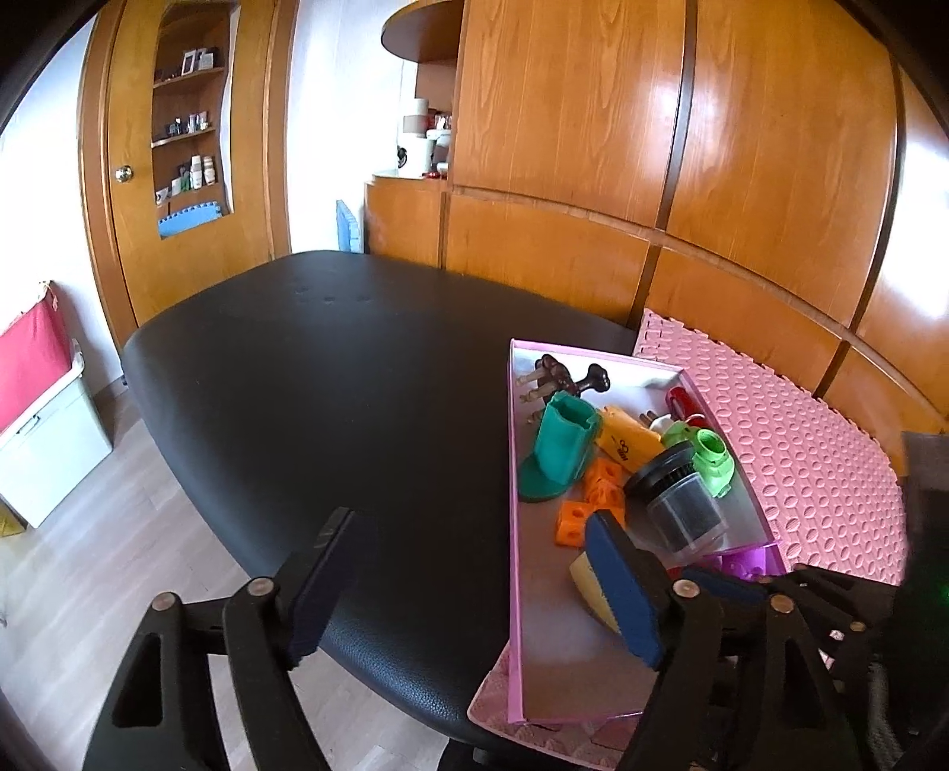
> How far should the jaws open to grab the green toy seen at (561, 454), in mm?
Something like 37mm.
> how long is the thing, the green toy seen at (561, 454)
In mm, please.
Approximately 70mm.
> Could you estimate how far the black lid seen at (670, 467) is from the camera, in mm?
The depth is 198mm.
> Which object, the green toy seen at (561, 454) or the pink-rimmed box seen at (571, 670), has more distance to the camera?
The green toy is more distant.
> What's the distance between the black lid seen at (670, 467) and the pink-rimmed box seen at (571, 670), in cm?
Roughly 13.0cm.
